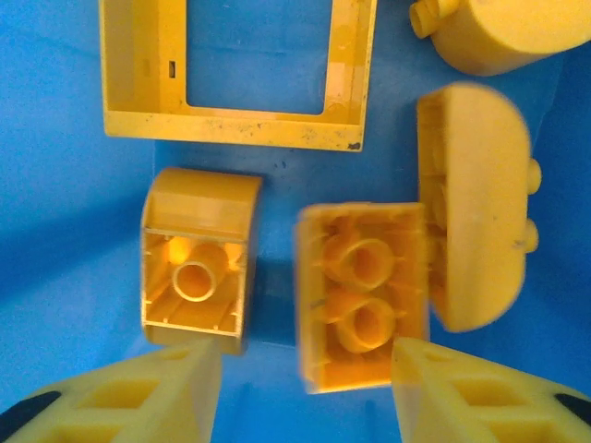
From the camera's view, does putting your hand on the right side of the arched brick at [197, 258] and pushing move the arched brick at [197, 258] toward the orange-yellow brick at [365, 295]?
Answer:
no
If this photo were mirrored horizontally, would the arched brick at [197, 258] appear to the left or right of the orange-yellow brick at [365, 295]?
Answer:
right
